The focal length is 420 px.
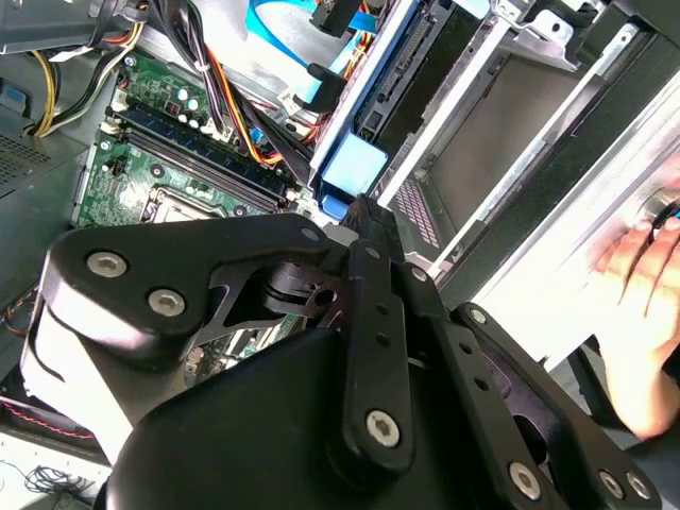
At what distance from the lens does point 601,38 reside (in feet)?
0.530

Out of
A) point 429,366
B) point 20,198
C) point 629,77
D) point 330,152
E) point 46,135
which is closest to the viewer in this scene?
point 429,366

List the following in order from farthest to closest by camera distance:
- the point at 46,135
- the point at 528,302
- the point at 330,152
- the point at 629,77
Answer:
the point at 528,302, the point at 46,135, the point at 330,152, the point at 629,77

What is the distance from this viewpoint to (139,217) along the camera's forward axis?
1.224 feet

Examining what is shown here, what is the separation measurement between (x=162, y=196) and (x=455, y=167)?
24.3 centimetres

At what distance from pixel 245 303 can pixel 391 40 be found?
0.450ft

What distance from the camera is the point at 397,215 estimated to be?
0.257 meters

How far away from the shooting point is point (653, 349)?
39.4 cm

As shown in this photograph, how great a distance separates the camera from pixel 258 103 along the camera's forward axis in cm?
33.3

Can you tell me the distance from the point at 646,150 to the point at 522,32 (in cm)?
24.0

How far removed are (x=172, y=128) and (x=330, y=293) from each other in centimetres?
26.3

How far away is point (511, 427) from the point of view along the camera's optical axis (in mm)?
76

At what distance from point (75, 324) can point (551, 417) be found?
0.098 meters

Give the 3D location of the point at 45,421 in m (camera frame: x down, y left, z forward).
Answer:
(0.119, 0.208, 0.294)

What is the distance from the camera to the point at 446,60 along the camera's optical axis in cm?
18.1

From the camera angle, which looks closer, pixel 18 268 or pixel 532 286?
pixel 18 268

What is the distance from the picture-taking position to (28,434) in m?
0.291

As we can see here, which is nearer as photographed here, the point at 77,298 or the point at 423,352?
the point at 77,298

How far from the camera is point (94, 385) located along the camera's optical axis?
6.6 centimetres

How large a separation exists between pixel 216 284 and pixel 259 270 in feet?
0.060

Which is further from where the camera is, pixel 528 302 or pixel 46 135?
pixel 528 302

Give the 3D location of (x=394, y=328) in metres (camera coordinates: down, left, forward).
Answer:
(0.016, -0.012, 0.089)

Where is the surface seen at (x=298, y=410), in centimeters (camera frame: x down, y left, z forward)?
(2.6, 0.7, 6.9)
